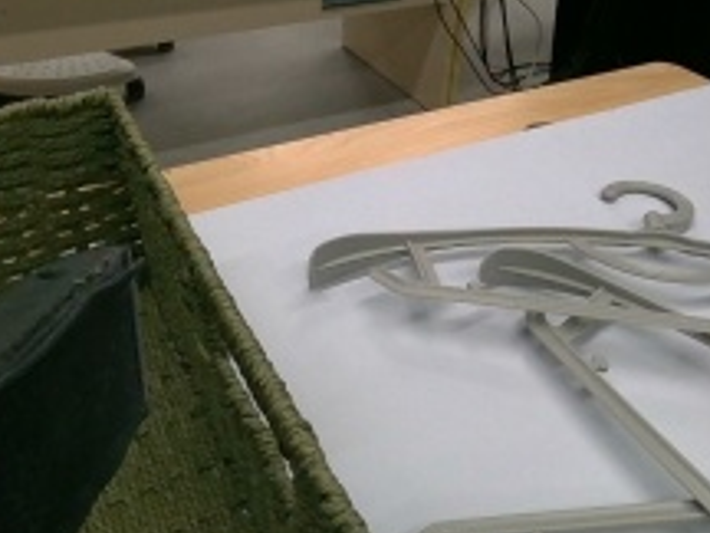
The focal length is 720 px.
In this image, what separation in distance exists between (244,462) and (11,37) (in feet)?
4.254

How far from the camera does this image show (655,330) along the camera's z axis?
1.310 feet

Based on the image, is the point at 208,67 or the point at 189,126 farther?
the point at 208,67

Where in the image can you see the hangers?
[613, 301]

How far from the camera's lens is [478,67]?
1897 millimetres

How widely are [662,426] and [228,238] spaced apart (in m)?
0.272

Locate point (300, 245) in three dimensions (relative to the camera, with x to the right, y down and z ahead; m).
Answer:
(-0.034, -0.014, 0.452)

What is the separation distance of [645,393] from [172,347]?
0.793ft

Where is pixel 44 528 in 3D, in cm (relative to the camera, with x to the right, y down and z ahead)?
(-3.1, 2.6, 7.5)

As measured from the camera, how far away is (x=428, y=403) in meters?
0.354

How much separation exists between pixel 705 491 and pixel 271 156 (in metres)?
0.393

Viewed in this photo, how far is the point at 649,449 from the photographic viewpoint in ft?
1.044

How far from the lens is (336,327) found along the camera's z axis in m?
0.394

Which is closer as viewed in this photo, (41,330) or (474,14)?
(41,330)

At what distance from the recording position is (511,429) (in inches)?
13.47

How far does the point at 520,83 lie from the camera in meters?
1.965

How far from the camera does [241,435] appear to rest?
269mm

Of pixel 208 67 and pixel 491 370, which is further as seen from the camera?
pixel 208 67
